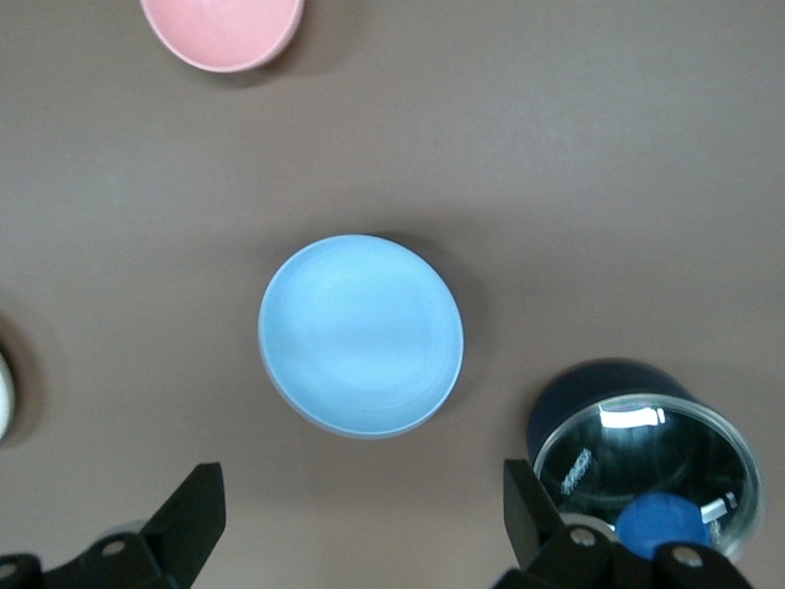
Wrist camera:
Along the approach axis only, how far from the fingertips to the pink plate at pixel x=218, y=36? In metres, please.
0.296 m
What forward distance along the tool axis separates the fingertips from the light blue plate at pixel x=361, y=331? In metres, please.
0.314 m
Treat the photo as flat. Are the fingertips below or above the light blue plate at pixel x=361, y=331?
Below
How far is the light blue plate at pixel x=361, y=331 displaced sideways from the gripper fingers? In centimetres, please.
Left by 2.1 cm
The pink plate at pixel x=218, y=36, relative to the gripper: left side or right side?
Left
